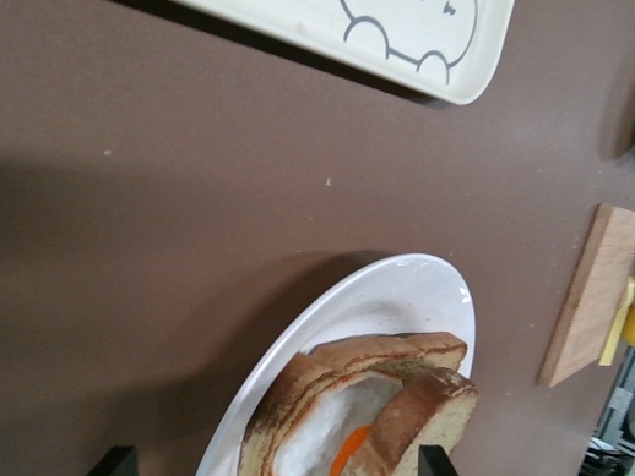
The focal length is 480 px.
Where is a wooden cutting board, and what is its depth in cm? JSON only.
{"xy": [606, 267], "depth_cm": 60.9}
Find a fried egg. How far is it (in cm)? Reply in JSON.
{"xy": [320, 444], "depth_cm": 22.4}
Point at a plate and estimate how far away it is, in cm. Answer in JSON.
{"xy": [401, 294], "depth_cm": 25.5}
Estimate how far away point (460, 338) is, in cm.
30.5
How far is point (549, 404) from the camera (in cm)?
70.4
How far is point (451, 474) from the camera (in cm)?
12.8
